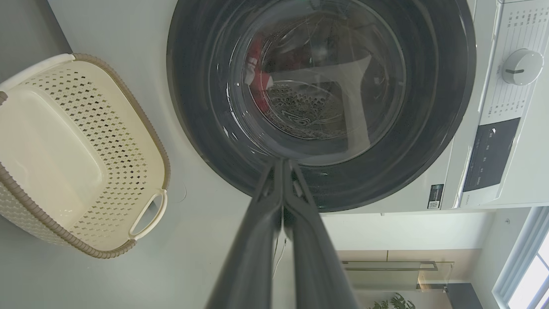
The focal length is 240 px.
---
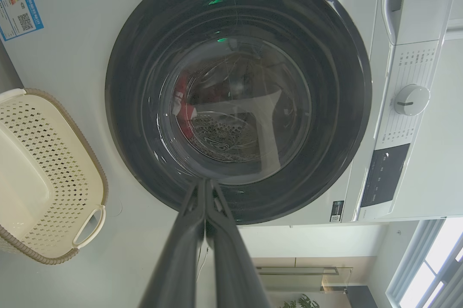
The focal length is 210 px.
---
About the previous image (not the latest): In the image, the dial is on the right.
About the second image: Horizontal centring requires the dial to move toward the left.
